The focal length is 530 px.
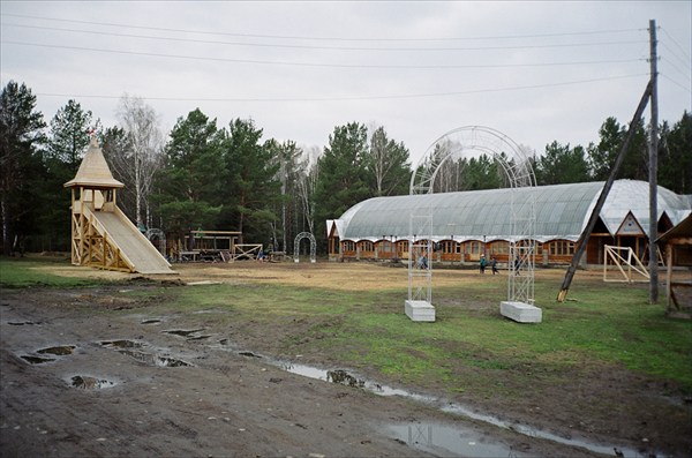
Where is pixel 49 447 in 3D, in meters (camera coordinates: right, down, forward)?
(-3.20, 2.35, 5.67)

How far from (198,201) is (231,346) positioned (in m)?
40.6

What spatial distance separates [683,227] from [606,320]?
347 cm

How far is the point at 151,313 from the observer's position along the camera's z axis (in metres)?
16.2

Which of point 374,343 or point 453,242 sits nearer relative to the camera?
point 374,343

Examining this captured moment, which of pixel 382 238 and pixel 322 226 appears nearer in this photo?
pixel 382 238

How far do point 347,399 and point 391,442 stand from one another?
1.77 metres

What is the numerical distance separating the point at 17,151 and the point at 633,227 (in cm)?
5129

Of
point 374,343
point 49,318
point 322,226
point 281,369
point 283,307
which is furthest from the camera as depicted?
point 322,226

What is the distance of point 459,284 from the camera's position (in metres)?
27.7

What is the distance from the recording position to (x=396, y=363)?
32.7 ft

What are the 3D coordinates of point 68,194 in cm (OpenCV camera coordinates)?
(-2532, -316, 4797)

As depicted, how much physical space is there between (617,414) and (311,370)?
16.4 feet

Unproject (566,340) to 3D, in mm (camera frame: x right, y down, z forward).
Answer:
(5073, 2570, 12070)

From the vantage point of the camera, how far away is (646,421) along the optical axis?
22.7 feet

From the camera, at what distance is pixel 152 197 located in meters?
46.0

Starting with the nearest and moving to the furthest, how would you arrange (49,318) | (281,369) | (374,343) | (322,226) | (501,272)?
(281,369)
(374,343)
(49,318)
(501,272)
(322,226)

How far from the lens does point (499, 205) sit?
156 feet

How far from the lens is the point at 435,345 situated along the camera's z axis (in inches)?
453

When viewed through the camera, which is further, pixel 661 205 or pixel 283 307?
pixel 661 205

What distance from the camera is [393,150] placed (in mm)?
70312

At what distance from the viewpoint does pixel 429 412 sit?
7.25 meters

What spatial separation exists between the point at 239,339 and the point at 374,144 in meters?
61.7
